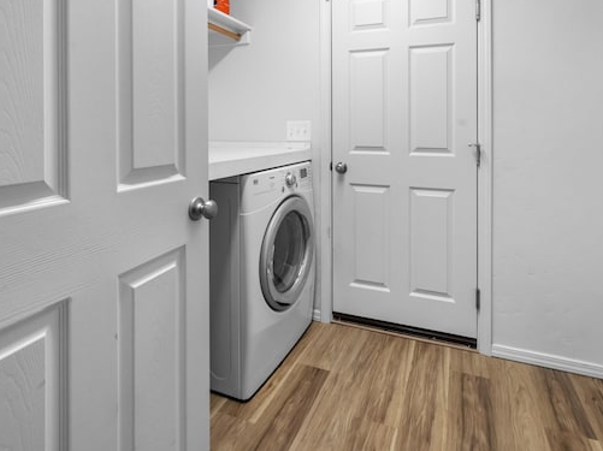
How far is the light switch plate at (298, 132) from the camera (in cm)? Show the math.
Opposite edges: (285, 130), (311, 130)
Actual size: about 14.6 cm
Size in pixels = 311 - 285 = 26 px
Focal length: about 420 px
Distance = focal length * actual size / size in pixels = 420 * 14.6 / 26 = 235.8 cm
